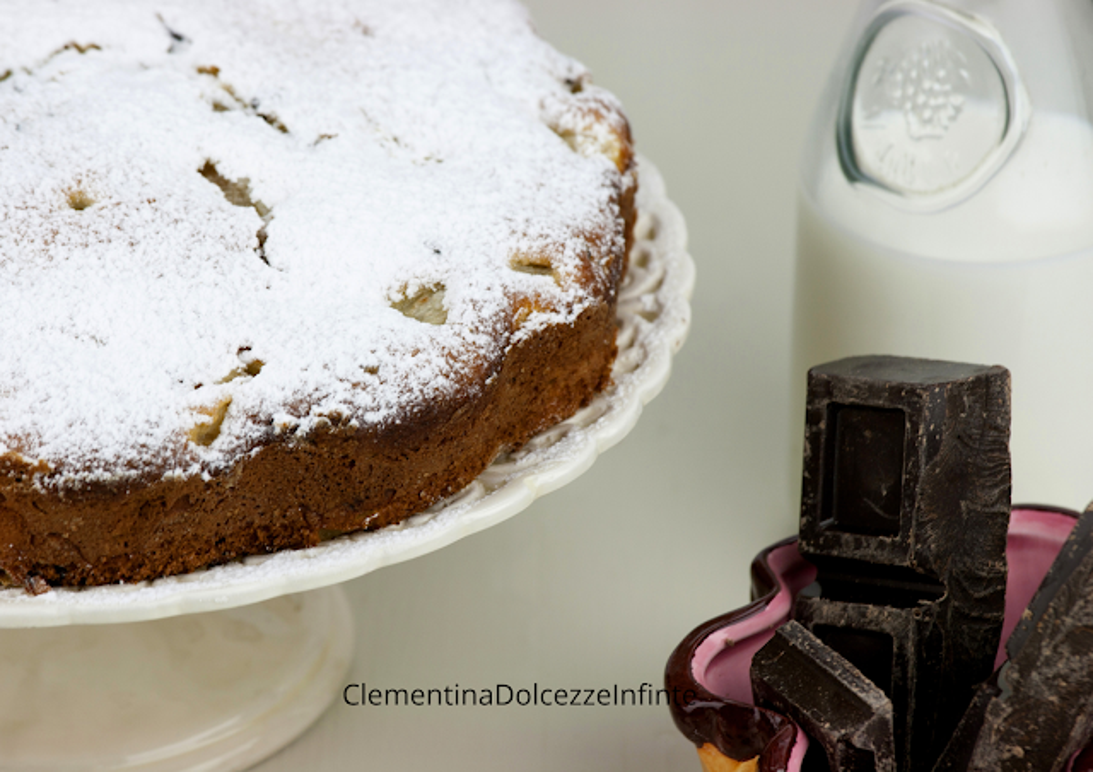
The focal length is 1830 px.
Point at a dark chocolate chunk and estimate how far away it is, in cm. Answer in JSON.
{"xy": [911, 470], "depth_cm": 37.0}
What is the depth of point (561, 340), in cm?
42.9
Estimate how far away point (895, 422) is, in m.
0.372
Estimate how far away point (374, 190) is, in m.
0.441
